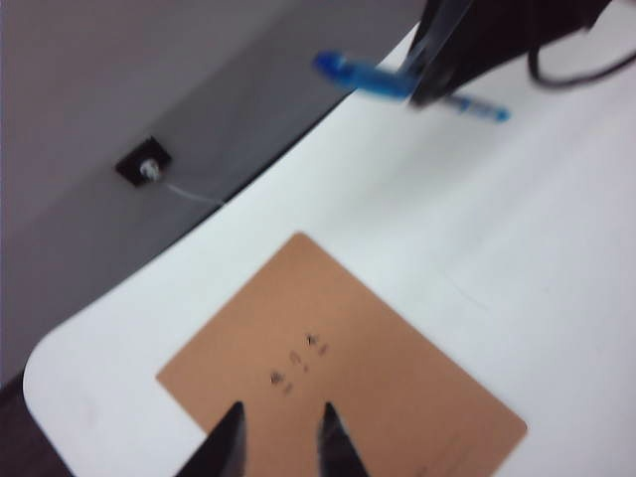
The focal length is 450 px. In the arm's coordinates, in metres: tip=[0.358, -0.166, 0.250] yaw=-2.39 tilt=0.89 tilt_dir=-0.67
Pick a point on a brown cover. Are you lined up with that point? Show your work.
Brown cover: pixel (303, 340)
Going straight down, the gripper lands at: (375, 419)
Error right in the picture ≈ -0.061 m
Error up in the picture ≈ 0.061 m
Picture right, in the arm's axes = (cos(yaw), sin(yaw)) = (cos(-2.39), sin(-2.39)) = (-0.731, -0.683)
Picture up, in the arm's axes = (-sin(yaw), cos(yaw)) = (0.683, -0.731)
Move = error right × picture right + error up × picture up = -0.061 × (-0.731, -0.683) + 0.061 × (0.683, -0.731) = (0.086, -0.003) m
Goal = tip + move = (0.358, -0.166) + (0.086, -0.003) = (0.444, -0.169) m
Length of the move = √(0.086² + (-0.003)²) = 0.086 m
Lined up (within 0.02 m)? 0.086 ≥ 0.02, so no
